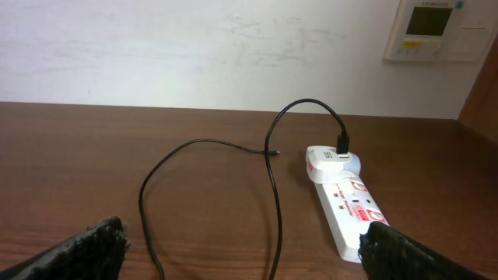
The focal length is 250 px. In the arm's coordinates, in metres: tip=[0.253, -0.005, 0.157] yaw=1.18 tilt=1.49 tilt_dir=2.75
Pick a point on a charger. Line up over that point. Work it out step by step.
Charger: pixel (278, 210)
Where the gripper would land: below the image
Gap right in the image: about 0.047 m
Gap up in the image: about 0.186 m
Image right, in the arm's axes = (cos(yaw), sin(yaw)) = (cos(1.18), sin(1.18)) = (0.381, 0.925)
Image up, in the arm's axes = (-sin(yaw), cos(yaw)) = (-0.925, 0.381)
Move = gap right * image right + gap up * image up = 0.047 * (0.381, 0.925) + 0.186 * (-0.925, 0.381) = (-0.154, 0.114) m
Target = tip + move = (0.253, -0.005) + (-0.154, 0.114) = (0.099, 0.109) m
Length of the move = sqrt((-0.154)^2 + 0.114^2) = 0.192 m
Lined up before the move (within 0.02 m)? 0.192 >= 0.02, so no
